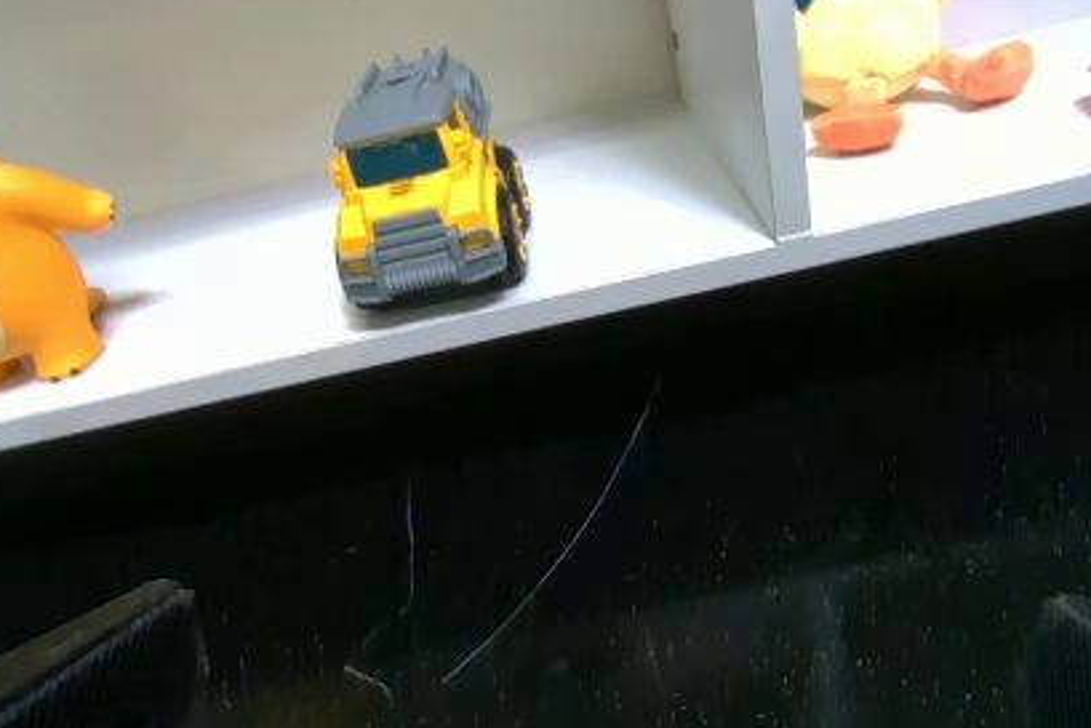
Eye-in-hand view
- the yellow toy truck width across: 6.6 cm
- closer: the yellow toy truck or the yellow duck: the yellow toy truck
